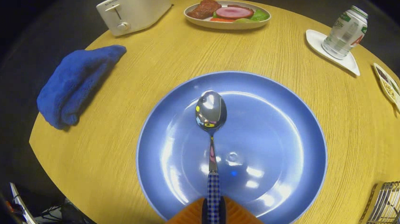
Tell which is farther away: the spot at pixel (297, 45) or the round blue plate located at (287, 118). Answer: The spot at pixel (297, 45).
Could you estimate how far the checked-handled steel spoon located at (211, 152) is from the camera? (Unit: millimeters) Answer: Approximately 156 mm.
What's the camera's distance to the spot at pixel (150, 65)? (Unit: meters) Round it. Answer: Approximately 0.25 m.
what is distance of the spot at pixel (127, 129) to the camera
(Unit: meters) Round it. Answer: Approximately 0.20 m.
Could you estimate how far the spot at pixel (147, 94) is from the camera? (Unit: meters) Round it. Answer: Approximately 0.22 m.
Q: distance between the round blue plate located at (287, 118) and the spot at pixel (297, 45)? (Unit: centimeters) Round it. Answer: Approximately 21 cm.
